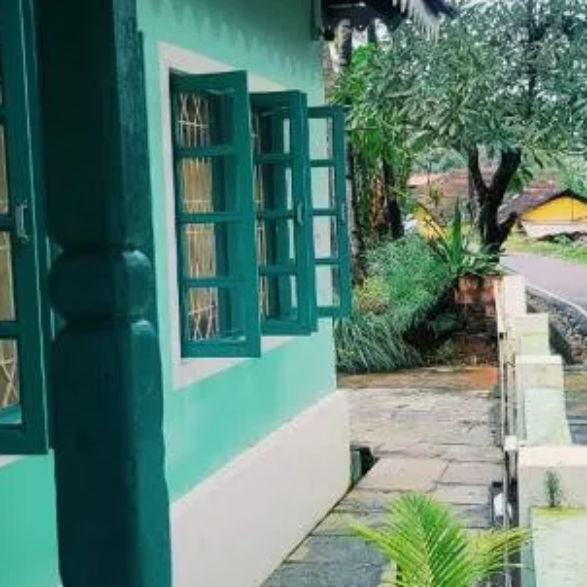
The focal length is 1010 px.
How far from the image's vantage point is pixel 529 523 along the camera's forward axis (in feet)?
12.8

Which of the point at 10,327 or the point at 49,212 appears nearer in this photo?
the point at 49,212

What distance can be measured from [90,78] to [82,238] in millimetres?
146

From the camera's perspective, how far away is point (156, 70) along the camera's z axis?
454 centimetres

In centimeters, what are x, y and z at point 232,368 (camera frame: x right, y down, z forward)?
(-32, 40, 544)

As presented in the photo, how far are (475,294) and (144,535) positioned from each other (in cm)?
1279

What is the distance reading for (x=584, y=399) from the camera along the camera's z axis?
9373 millimetres

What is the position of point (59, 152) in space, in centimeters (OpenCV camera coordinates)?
(-21, -13, 93)

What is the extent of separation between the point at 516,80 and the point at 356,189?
375 centimetres

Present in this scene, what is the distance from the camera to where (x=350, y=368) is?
1283cm

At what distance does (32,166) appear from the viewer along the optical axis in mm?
2865

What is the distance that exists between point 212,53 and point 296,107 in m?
0.53

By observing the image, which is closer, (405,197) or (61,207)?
(61,207)

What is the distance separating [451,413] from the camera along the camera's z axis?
9.86 metres

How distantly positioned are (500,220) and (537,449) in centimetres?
1193

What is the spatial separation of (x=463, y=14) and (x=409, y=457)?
24.4 feet

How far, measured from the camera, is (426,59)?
43.2 ft

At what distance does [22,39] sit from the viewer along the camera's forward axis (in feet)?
9.41

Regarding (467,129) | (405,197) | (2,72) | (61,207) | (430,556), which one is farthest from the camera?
(405,197)

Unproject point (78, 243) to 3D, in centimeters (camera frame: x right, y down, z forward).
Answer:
(-20, -5, 96)

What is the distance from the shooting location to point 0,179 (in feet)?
12.4

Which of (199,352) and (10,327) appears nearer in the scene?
(10,327)

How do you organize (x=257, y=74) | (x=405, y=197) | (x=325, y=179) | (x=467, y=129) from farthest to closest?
1. (x=405, y=197)
2. (x=467, y=129)
3. (x=325, y=179)
4. (x=257, y=74)
